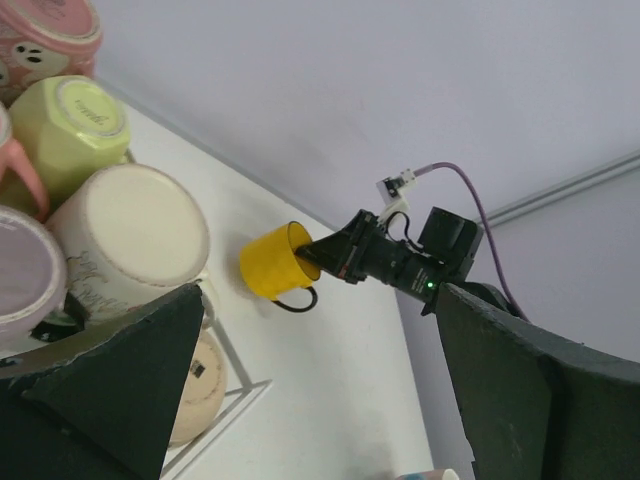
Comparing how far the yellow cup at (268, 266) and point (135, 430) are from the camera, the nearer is point (135, 430).
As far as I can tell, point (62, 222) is 26.0 cm from the camera.
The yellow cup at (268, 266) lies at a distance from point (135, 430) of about 41.9 cm.
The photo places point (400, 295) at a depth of 100.4 cm.
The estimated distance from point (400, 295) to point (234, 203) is 55.0 cm.
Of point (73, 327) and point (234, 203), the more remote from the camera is point (234, 203).
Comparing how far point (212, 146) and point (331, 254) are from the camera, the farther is point (212, 146).
